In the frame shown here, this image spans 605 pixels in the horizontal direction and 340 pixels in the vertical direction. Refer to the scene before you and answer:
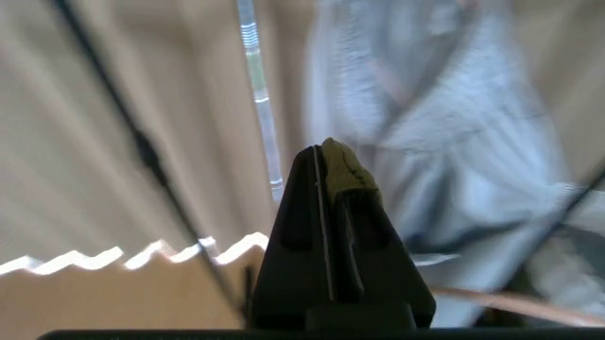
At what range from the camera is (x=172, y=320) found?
1.131 meters

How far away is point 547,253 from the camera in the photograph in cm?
71.6

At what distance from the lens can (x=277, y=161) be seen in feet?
2.834

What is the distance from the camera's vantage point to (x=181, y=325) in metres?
1.112

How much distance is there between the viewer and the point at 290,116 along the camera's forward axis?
0.741 metres

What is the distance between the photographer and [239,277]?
1082 mm
